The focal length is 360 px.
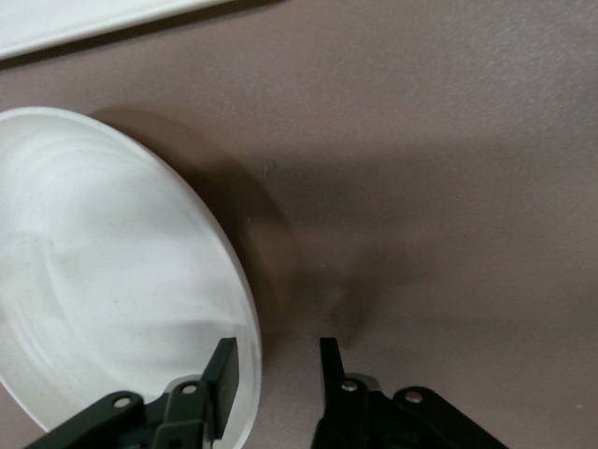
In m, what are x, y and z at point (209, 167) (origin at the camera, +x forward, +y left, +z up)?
(0.157, 0.040, 0.025)

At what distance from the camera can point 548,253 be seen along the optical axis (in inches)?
4.73

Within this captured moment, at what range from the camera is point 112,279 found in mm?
197

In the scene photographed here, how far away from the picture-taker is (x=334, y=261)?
0.488 feet

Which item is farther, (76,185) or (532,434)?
(76,185)

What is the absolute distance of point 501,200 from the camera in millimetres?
121

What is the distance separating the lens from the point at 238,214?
15.8 centimetres

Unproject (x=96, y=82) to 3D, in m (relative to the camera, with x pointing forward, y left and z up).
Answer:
(0.166, 0.095, 0.066)

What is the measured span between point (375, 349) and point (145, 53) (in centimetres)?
15.9

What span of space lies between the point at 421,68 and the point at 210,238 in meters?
0.110

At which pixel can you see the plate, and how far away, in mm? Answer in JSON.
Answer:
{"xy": [102, 281], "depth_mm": 201}

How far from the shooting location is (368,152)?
5.20 inches

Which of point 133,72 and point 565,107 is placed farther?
point 133,72

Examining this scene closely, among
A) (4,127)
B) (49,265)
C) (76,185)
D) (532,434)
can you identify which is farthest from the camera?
(49,265)

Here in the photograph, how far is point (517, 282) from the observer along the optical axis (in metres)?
0.126

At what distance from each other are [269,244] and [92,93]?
110mm

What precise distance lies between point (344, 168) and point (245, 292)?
0.215ft

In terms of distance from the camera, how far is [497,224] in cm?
12.3
